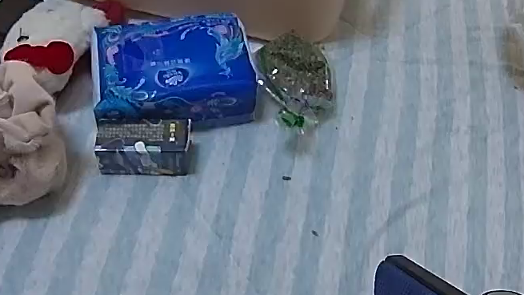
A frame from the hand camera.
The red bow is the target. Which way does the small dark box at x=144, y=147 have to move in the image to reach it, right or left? Left.
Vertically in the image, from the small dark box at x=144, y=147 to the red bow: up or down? Up.
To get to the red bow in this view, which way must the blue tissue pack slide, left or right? Left.
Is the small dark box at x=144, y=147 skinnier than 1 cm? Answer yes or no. No.
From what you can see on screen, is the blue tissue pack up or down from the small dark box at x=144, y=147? Up.
